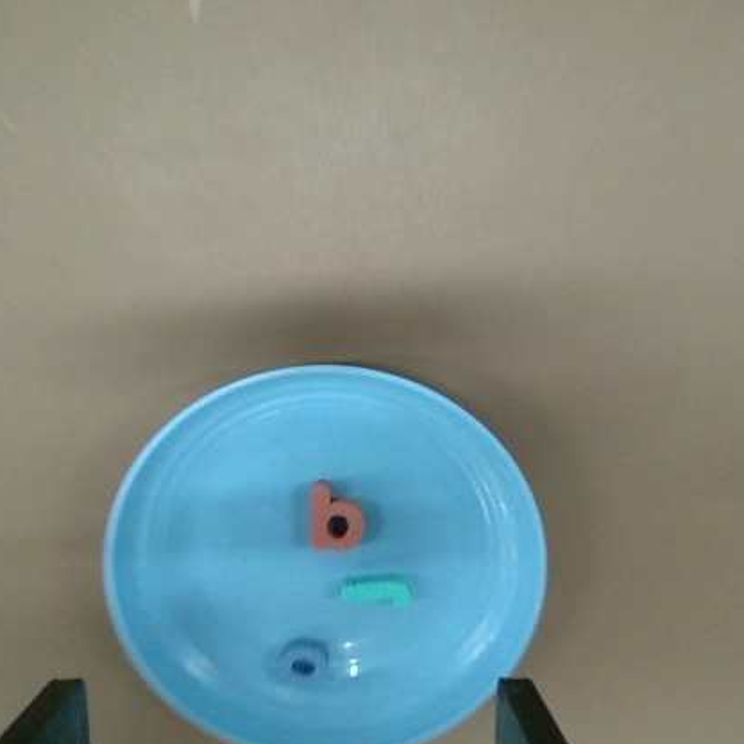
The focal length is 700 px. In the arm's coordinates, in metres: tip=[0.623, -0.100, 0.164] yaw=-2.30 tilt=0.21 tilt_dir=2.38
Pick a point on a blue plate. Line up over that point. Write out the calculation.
Blue plate: pixel (303, 651)
Where the gripper would land: (317, 463)
Error right in the picture ≈ -0.009 m
Error up in the picture ≈ -0.094 m
Picture right, in the arm's axes = (cos(yaw), sin(yaw)) = (cos(-2.30), sin(-2.30)) = (-0.666, -0.746)
Picture up, in the arm's axes = (-sin(yaw), cos(yaw)) = (0.746, -0.666)
Move = error right × picture right + error up × picture up = -0.009 × (-0.666, -0.746) + (-0.094) × (0.746, -0.666) = (-0.064, 0.069) m
Goal = tip + move = (0.623, -0.100) + (-0.064, 0.069) = (0.559, -0.031) m
Length of the move = √((-0.064)² + 0.069²) = 0.094 m
Already lined up (within 0.02 m)? 0.094 ≥ 0.02, so no
